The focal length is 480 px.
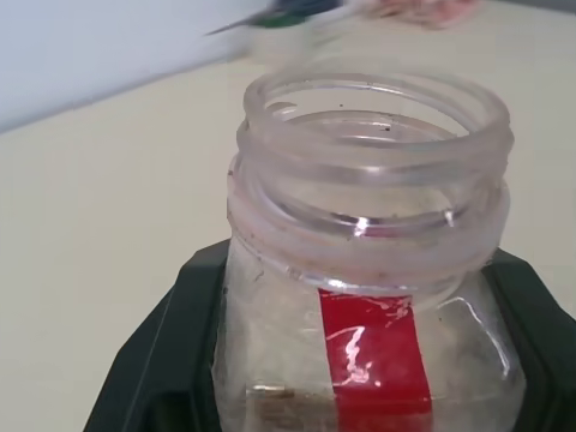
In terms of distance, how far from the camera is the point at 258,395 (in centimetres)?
6.1

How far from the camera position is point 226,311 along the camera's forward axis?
0.230ft

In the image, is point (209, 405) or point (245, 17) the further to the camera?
point (245, 17)

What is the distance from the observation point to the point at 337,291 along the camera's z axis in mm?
66

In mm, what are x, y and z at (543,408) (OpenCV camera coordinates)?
(33, 25, 60)

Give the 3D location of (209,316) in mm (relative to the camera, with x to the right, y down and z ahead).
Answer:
(-11, 14, 68)

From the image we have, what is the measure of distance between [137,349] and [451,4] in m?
0.68

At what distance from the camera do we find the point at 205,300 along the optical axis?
70 millimetres

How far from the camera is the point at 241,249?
7.3cm

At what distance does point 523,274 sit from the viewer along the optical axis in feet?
0.24

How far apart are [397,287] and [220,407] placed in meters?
0.03

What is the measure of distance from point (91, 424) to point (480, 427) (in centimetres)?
5.0

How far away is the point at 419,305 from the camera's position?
6.5 centimetres

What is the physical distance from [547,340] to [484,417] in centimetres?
1.4

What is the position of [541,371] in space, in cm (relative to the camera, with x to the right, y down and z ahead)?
(3.3, 2.0, 6.0)

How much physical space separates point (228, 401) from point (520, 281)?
4.7 centimetres

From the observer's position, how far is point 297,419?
0.202ft

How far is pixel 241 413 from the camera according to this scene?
6.3 cm
